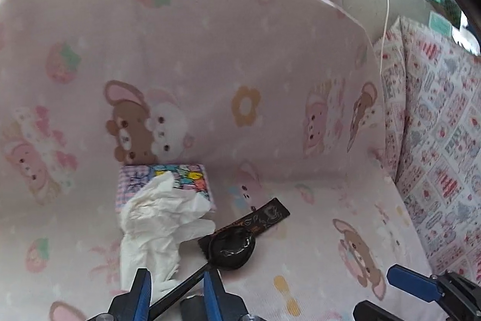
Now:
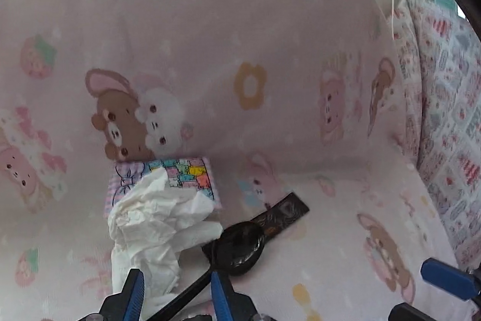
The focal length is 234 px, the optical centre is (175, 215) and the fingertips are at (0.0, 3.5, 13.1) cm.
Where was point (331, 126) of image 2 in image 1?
[313, 142]
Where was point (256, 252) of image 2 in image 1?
[246, 248]
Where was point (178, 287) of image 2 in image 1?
[178, 274]
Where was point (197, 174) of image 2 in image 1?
[195, 178]
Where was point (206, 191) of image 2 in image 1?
[203, 193]
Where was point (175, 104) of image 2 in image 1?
[181, 117]
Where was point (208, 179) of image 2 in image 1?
[204, 183]
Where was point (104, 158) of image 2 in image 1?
[112, 160]
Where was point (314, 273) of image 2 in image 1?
[292, 267]
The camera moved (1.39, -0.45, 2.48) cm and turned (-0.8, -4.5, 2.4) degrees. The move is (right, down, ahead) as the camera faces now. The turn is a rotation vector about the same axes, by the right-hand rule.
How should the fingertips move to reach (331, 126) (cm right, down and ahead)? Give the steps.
Same point in image 1: (313, 142)
Lens distortion: too large to triangulate
Depth ≈ 15.9 cm
Right of the camera ≈ 13.5 cm
Down from the camera ≈ -7.7 cm
From the fingertips = (right, down, depth) − fingertips = (13.5, -7.7, 15.9) − (0.0, 3.5, 13.1) = (13.5, -11.2, 2.8) cm
Is that point where the fingertips would close? no
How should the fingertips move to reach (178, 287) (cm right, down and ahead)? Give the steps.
Same point in image 1: (178, 274)
Lens distortion: small
Corrected for the turn = (178, 274) rotated by (0.8, 4.5, -2.4) degrees = (199, 270)
Disparity in x = 199 − 178 = 21 px
Pixels from centre = 199 − 175 = 24 px
Depth = (focal length × move right − pixels from centre × move ahead) ÷ disparity = (234 × 1.39 − 24 × 2.48) ÷ 21 = (325.26 − 59.52) ÷ 21 = 265.74 ÷ 21 = 12.7 cm
Right of the camera ≈ 0.1 cm
Down from the camera ≈ 4.1 cm
From the fingertips = (right, down, depth) − fingertips = (0.1, 4.1, 12.7) − (0.0, 3.5, 13.1) = (0.1, 0.6, -0.4) cm
Is that point where the fingertips would close? yes
